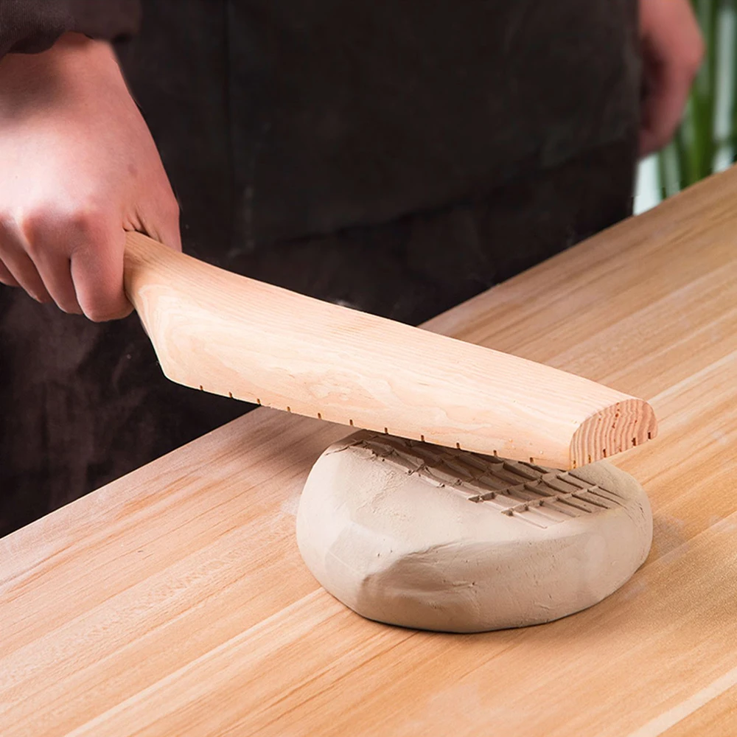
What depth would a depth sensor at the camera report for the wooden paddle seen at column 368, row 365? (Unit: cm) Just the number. 65.8
